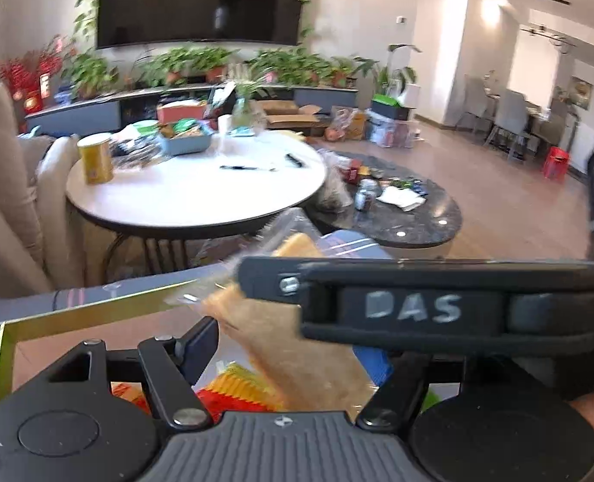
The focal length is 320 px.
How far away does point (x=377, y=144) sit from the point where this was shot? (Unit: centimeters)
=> 264.8 centimeters.
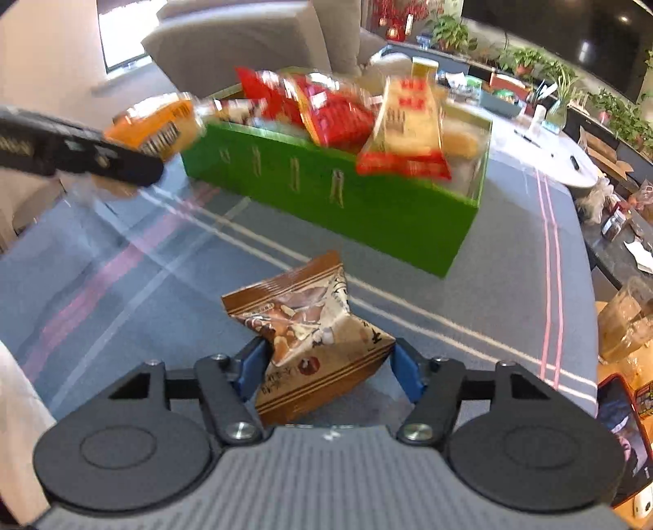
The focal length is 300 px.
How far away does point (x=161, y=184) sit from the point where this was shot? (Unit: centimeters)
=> 27.6 centimeters.
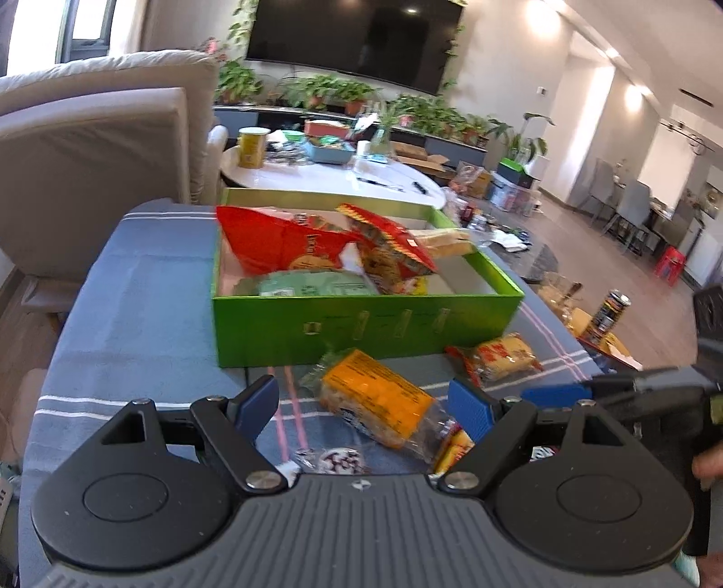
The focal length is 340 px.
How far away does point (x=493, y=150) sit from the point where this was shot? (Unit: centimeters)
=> 282.1 centimeters.
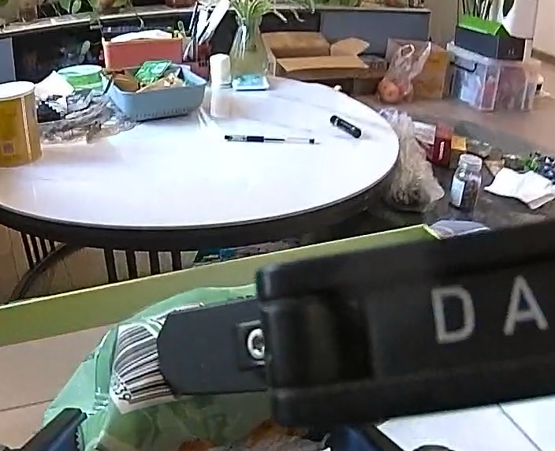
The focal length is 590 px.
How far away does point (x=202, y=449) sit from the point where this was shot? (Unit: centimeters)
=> 11.9 centimeters.
